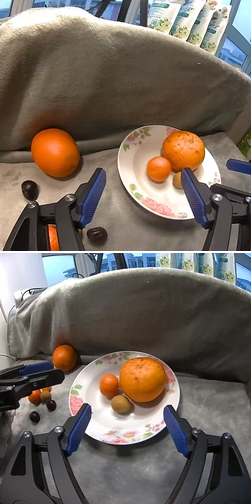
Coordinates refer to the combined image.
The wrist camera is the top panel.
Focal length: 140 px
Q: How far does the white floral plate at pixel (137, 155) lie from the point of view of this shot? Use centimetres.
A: 22.1 cm
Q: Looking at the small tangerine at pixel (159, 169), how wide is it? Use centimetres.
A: 3.6 cm
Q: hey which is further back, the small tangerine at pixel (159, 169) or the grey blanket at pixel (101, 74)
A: The small tangerine
